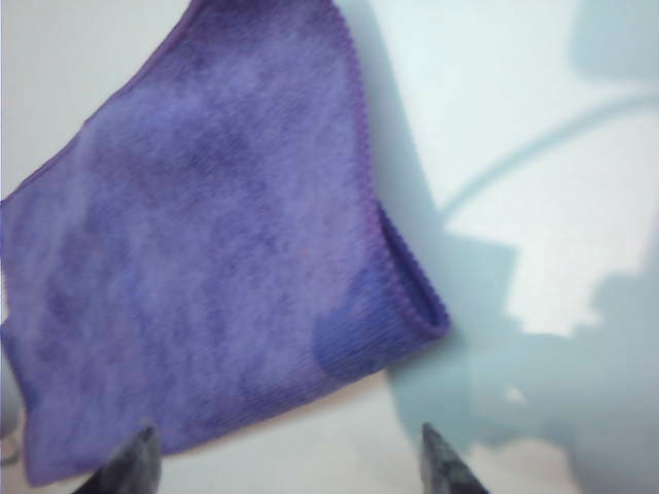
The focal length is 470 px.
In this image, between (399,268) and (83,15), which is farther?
(83,15)

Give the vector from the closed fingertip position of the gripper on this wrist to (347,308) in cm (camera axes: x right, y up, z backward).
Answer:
(1.3, 1.8, -5.0)

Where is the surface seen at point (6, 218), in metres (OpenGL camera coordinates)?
(-0.218, 0.018, -0.312)

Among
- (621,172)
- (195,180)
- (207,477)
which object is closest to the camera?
(621,172)

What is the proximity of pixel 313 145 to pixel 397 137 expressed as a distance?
1.12 inches

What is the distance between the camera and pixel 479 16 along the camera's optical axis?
129mm

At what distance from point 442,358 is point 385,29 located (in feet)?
0.341

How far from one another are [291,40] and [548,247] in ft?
0.344

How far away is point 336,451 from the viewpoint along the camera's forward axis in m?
0.176

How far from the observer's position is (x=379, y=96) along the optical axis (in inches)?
5.85

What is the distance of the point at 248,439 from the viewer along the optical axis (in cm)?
20.3

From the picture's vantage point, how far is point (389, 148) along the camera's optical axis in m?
0.149

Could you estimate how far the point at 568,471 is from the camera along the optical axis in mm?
130

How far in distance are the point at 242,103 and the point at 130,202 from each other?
3.24 inches

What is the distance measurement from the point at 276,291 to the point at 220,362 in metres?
0.044

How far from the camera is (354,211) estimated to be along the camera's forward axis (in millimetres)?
145

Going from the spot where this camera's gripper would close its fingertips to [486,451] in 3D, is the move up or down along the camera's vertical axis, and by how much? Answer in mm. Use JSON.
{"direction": "down", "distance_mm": 25}

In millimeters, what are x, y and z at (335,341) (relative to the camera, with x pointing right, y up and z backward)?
(0, -31, -150)

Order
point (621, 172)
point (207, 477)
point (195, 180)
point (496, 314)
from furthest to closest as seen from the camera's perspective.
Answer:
point (207, 477), point (195, 180), point (496, 314), point (621, 172)

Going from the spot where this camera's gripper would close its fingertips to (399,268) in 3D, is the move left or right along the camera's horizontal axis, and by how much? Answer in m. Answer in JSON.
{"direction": "right", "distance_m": 0.028}

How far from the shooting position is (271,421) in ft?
0.635

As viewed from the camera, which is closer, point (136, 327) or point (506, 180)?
point (506, 180)

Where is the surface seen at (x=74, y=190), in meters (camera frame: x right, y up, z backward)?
(-0.136, 0.029, -0.246)

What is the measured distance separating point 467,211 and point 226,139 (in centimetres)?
9.1

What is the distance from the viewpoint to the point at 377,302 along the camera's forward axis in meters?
0.137

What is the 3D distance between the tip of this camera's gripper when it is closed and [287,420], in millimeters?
99

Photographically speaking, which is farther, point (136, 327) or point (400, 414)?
point (136, 327)
